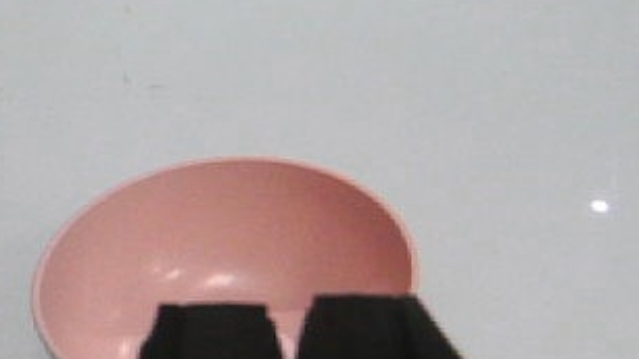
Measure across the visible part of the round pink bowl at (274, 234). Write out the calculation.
Physical size ≈ 13.6 cm
Edges: (35, 322), (397, 219)
Size in pixels = √((397 - 35)² + (322 - 219)²) = 376 px
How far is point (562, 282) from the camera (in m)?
0.431
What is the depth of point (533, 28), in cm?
62.7
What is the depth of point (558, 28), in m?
0.625
